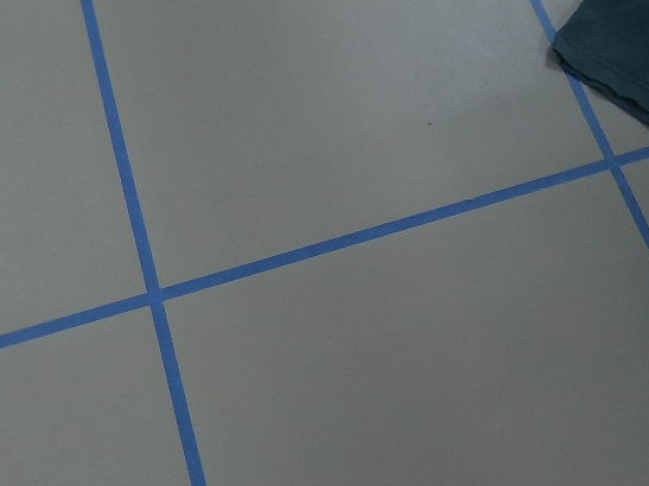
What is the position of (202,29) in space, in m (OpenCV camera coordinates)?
(-0.109, -0.192, 0.498)

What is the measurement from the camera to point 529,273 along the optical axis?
0.447m

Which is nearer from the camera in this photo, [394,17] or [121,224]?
[121,224]

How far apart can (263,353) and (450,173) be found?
21.5cm

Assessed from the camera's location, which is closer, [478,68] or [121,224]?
[121,224]

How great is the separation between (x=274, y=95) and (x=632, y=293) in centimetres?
34.4

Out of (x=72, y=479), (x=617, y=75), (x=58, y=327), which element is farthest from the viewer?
(x=617, y=75)

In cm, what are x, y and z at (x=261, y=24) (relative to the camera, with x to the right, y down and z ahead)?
(-5.7, -19.8, 50.1)

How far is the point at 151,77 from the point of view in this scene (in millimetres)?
484

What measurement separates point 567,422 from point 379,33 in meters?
0.367

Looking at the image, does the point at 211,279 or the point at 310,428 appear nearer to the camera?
the point at 310,428

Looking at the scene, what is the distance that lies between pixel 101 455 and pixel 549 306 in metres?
0.359

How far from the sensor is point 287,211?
455mm

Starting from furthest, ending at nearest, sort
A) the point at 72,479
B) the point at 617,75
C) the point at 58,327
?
the point at 617,75, the point at 58,327, the point at 72,479

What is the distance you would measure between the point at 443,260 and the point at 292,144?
0.160 m

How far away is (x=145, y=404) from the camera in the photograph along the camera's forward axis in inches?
16.21

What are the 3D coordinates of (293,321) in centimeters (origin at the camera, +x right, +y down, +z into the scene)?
(-2.4, 6.1, 43.1)

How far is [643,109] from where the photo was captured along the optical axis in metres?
0.489

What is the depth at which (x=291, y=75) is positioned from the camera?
1.603 feet

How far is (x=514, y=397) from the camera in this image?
1.377 ft

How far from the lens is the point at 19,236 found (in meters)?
0.443

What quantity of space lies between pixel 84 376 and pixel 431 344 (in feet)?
0.860

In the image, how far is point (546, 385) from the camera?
0.423 m
